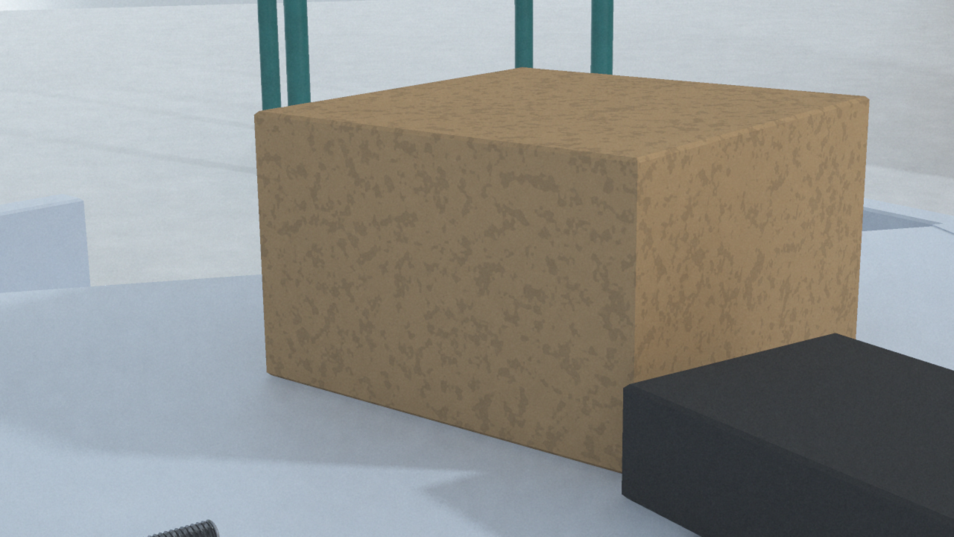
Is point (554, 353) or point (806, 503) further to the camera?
point (554, 353)

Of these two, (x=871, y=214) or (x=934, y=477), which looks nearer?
(x=934, y=477)

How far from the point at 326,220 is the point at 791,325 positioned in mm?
106

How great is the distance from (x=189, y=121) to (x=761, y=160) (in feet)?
6.574

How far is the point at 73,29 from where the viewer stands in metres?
3.718

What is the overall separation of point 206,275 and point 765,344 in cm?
107.1

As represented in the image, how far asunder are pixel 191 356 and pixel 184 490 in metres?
0.084

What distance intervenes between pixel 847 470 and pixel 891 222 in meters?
0.295

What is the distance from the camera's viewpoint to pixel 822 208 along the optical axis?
33.0 centimetres

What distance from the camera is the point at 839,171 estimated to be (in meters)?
0.334

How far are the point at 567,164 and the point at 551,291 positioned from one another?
26mm

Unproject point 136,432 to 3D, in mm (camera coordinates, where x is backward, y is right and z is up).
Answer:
(-309, -72, -34)

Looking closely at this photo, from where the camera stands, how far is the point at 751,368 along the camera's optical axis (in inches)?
10.82

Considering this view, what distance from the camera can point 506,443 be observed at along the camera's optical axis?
301 millimetres

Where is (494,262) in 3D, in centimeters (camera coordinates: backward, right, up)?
(-29.3, 0.4, 0.1)

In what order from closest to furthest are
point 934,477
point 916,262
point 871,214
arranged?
point 934,477 → point 916,262 → point 871,214

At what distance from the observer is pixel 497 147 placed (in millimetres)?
286

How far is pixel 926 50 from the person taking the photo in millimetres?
3060

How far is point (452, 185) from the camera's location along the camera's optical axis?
0.295m

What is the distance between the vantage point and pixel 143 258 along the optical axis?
140.8cm

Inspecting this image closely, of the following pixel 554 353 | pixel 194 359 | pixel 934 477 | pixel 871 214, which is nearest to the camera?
pixel 934 477

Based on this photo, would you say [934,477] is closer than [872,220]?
Yes

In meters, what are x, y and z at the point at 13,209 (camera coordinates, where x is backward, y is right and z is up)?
(-0.525, -0.166, 0.021)
